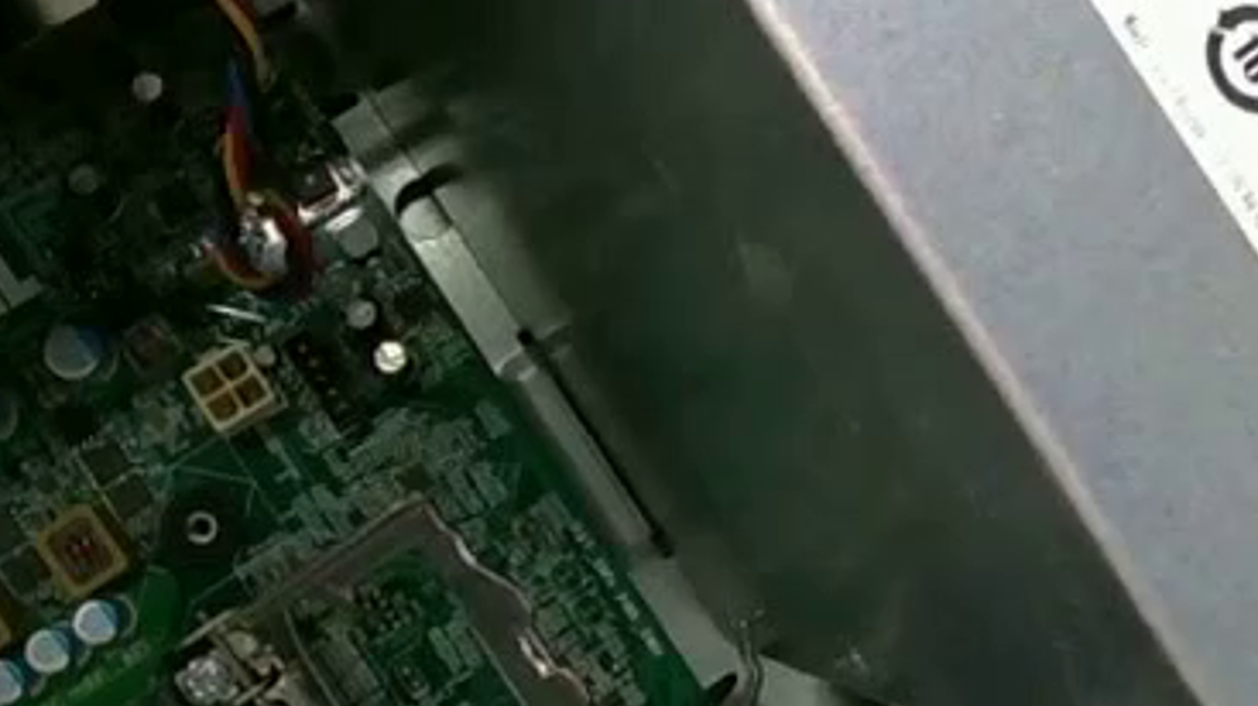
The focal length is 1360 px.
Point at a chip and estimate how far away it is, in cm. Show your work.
Pixel: (83, 550)
Opposite edges: (59, 515), (103, 585)
Apparent size = √((103 - 59)² + (585 - 515)²) = 83 px
True size ≈ 1.2 cm
Depth = focal length · true size / apparent size = 1360 · 1.2 / 83 = 19.7 cm
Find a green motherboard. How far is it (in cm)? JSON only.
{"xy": [15, 526], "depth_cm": 19.9}
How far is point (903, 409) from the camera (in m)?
0.094
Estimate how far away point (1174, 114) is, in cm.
8.2
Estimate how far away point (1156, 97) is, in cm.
8.2
